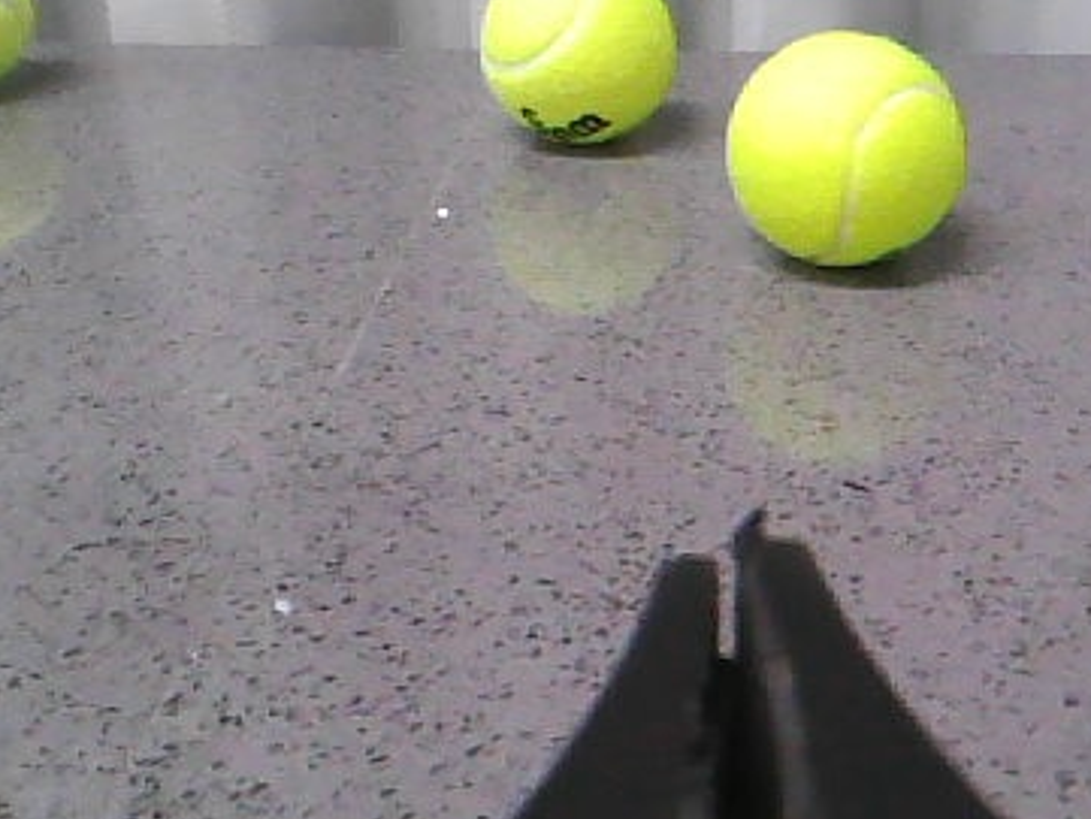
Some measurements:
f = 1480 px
Q1. Do you know how wide the ball seen at <847, 146> is?
A1. 7cm

Q2. How much distance separates the camera from the ball seen at <847, 146>?
A2. 40cm

